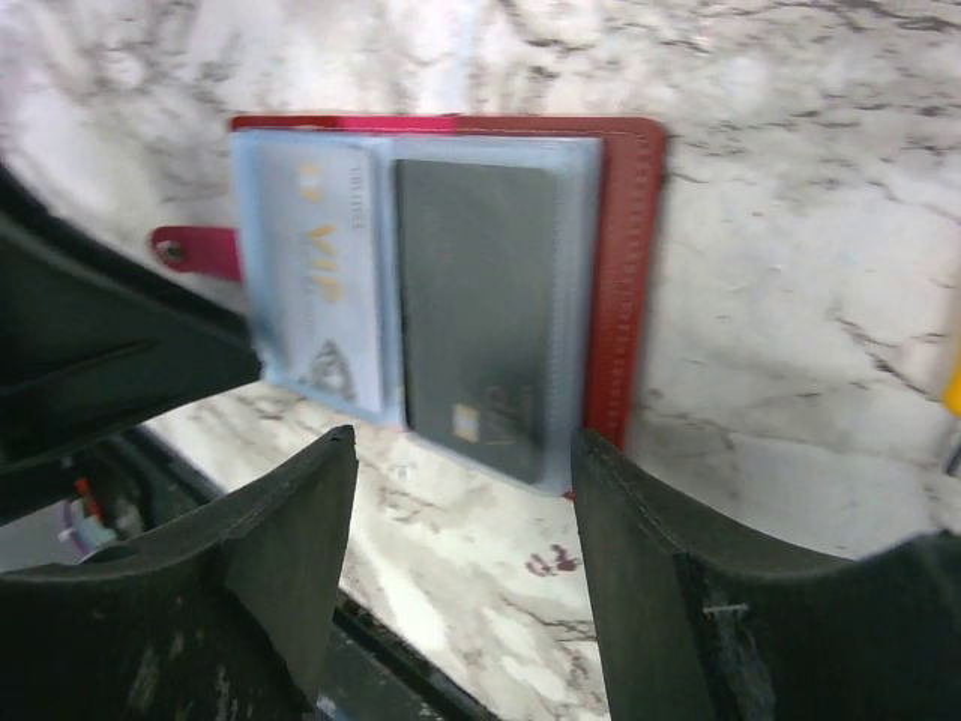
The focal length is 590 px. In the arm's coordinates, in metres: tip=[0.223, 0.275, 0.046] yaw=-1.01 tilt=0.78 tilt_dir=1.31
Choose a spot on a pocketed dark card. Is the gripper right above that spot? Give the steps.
Pocketed dark card: pixel (475, 224)
Going straight down, the gripper lands at: (507, 412)
Gap right in the picture ≈ -0.009 m
Gap up in the picture ≈ 0.052 m
Picture right, in the arm's axes = (cos(yaw), sin(yaw)) = (cos(-1.01), sin(-1.01)) = (0.532, -0.847)
Picture up, in the arm's axes = (-sin(yaw), cos(yaw)) = (0.847, 0.532)
Move = gap right × picture right + gap up × picture up = -0.009 × (0.532, -0.847) + 0.052 × (0.847, 0.532) = (0.039, 0.035) m
Goal = tip + move = (0.223, 0.275) + (0.039, 0.035) = (0.262, 0.310) m
Distance to move = √(0.039² + 0.035²) = 0.052 m
Lined up (within 0.02 m)? 0.052 ≥ 0.02, so no
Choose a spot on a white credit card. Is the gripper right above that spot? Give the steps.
White credit card: pixel (316, 236)
Going straight down, the gripper lands at: (507, 412)
Gap right in the picture ≈ -0.072 m
Gap up in the picture ≈ 0.045 m
Picture right, in the arm's axes = (cos(yaw), sin(yaw)) = (cos(-1.01), sin(-1.01)) = (0.532, -0.847)
Picture up, in the arm's axes = (-sin(yaw), cos(yaw)) = (0.847, 0.532)
Move = gap right × picture right + gap up × picture up = -0.072 × (0.532, -0.847) + 0.045 × (0.847, 0.532) = (0.000, 0.085) m
Goal = tip + move = (0.223, 0.275) + (0.000, 0.085) = (0.223, 0.360) m
Distance to move = √(0.000² + 0.085²) = 0.085 m
Lined up (within 0.02 m)? 0.085 ≥ 0.02, so no
